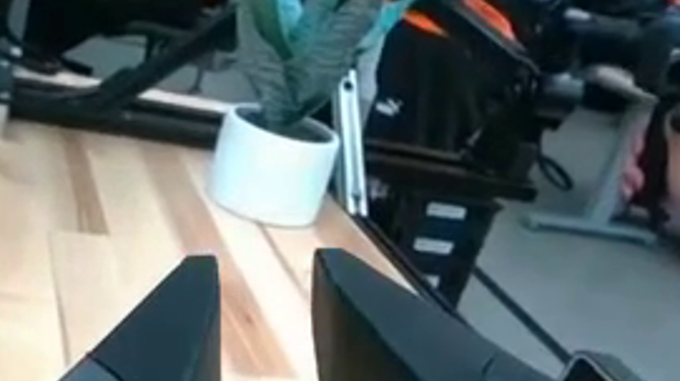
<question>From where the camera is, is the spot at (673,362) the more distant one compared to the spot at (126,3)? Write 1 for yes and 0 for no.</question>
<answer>1</answer>
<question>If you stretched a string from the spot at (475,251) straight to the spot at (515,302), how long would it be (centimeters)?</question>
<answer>Best guess: 210 cm.</answer>
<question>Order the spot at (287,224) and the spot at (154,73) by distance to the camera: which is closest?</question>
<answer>The spot at (287,224), by the look of it.</answer>
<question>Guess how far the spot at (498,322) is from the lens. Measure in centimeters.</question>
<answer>Depth: 285 cm.</answer>
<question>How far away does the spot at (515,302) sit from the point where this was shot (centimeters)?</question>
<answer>Around 303 cm.</answer>
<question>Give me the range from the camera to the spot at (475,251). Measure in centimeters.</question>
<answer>It's about 100 cm away.</answer>
